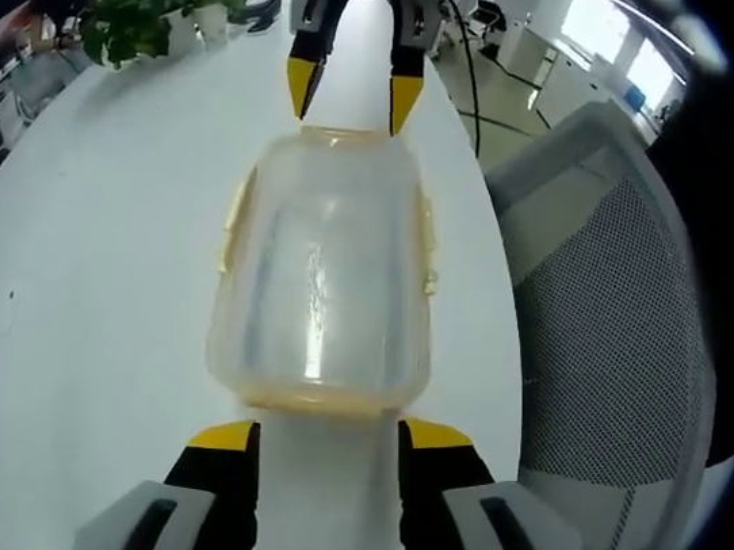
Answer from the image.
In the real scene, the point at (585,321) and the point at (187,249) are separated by 368 millimetres, point to point.
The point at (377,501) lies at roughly 157 millimetres from the camera.
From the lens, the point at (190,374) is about 176 millimetres away.
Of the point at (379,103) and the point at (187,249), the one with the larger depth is the point at (379,103).
